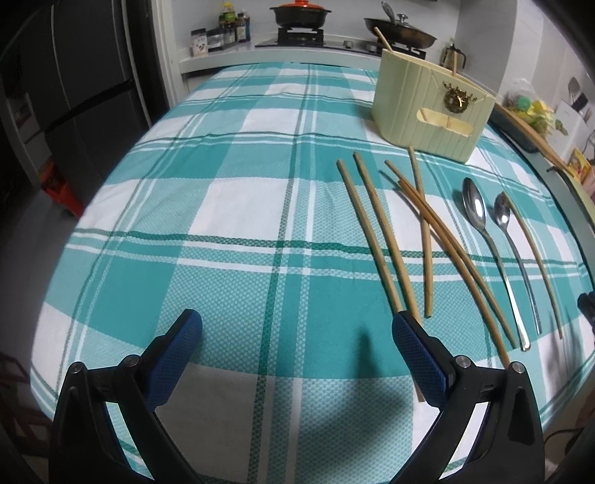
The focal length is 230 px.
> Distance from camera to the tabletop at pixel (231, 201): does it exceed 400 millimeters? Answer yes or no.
no
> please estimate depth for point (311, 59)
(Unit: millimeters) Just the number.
533
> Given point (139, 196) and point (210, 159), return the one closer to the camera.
point (139, 196)
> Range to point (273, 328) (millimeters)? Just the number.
138
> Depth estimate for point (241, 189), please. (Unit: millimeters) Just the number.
210
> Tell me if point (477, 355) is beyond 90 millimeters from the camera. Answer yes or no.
yes
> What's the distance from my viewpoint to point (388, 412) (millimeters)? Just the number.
105
